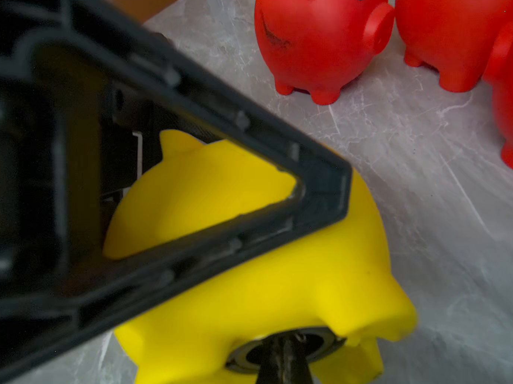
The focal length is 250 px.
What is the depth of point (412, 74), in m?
0.238
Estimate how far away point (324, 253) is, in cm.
6.9
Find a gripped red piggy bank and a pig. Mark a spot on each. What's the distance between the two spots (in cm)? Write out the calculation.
Gripped red piggy bank: at (322, 31), depth ≈ 18.1 cm
Pig: at (449, 22), depth ≈ 17.8 cm
Difference in the image plane ≈ 9.0 cm
Depth difference = 18.1 − 17.8 = 0.3 cm
Total distance = √(difference in the image plane² + depth difference²) = √(9.0² + 0.3²) = 9.0 cm
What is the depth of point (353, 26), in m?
0.182
